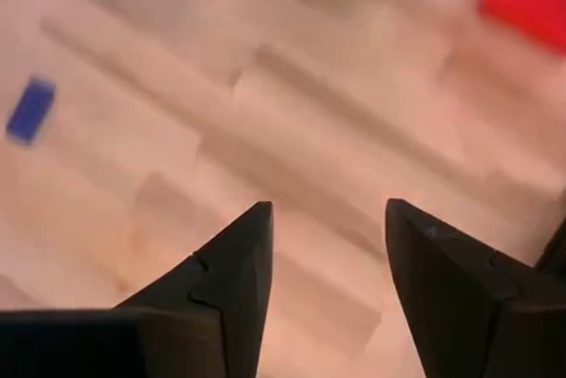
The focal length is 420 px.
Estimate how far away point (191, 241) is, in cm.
32.8
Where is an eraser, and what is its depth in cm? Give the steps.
Location: (36, 102)
Endpoints: (16, 139), (46, 80)
Size in the image = sqrt((46 - 16)**2 + (139 - 80)**2) = 66 px
True size ~ 5.2 cm
Depth = focal length * true size / size in the image = 420 * 5.2 / 66 = 33.1 cm
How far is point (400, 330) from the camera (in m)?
0.331
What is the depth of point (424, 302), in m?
0.085
